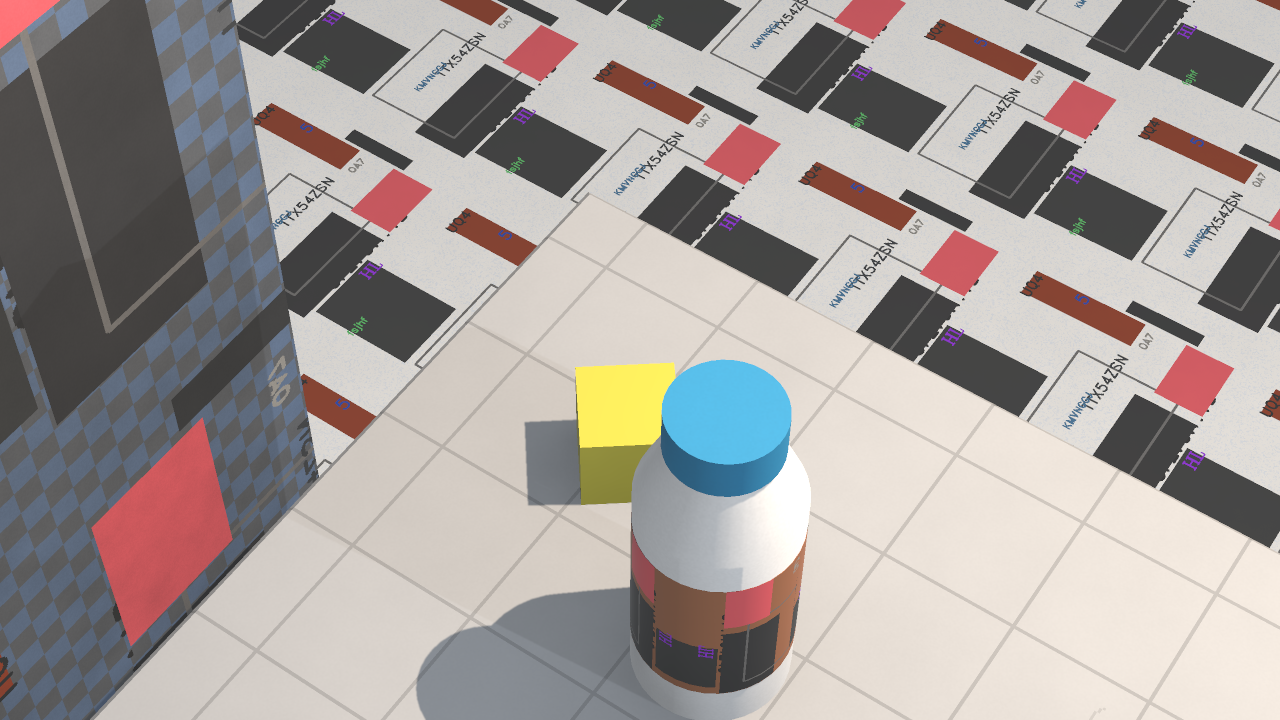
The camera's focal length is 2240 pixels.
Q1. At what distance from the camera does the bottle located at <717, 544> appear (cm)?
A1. 53

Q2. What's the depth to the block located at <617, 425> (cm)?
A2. 61

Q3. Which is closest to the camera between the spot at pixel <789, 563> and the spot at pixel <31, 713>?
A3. spot at pixel <789, 563>

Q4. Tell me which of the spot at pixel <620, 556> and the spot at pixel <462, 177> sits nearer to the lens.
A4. spot at pixel <620, 556>

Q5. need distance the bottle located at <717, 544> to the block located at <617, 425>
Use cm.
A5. 9

